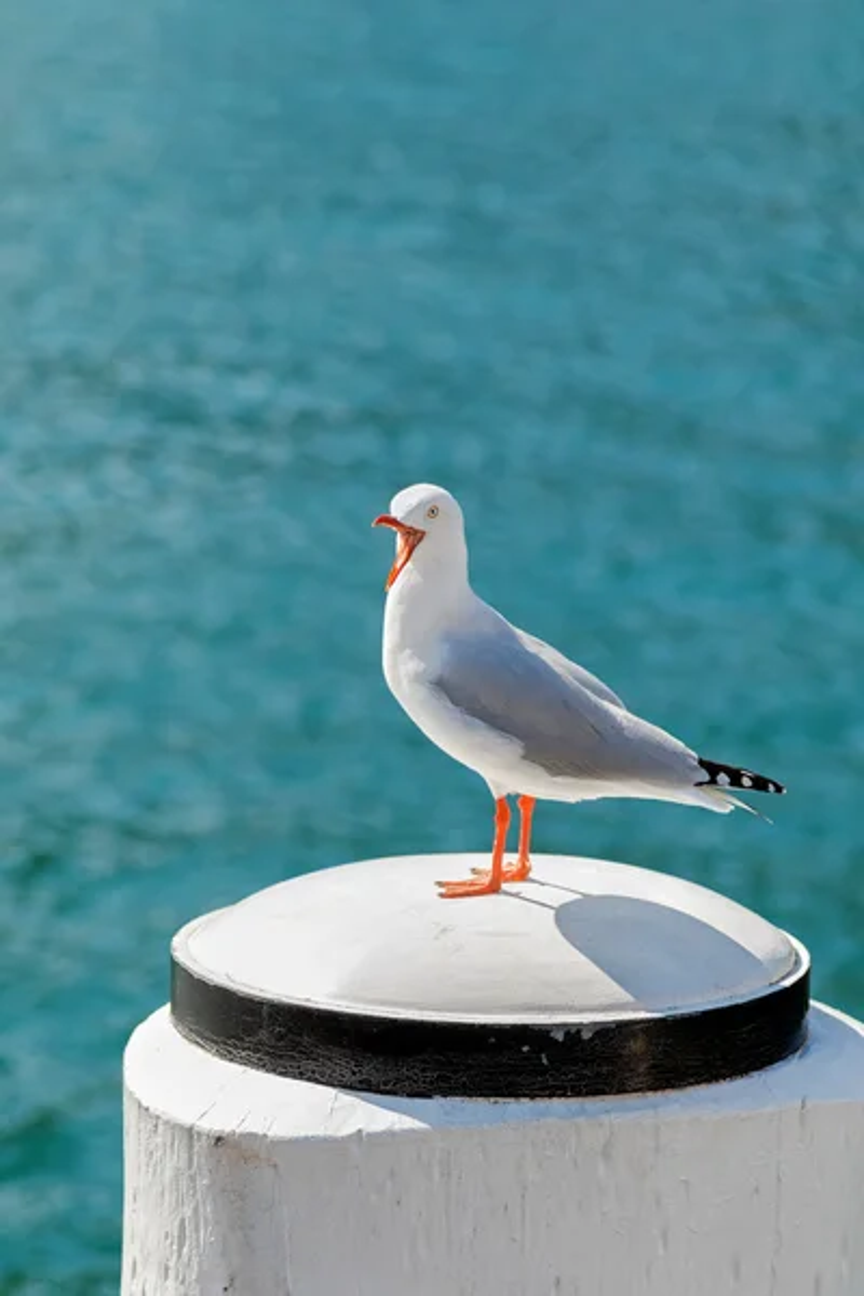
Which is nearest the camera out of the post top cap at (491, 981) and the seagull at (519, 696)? post top cap
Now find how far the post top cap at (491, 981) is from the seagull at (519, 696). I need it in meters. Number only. 0.42
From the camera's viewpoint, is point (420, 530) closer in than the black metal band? No
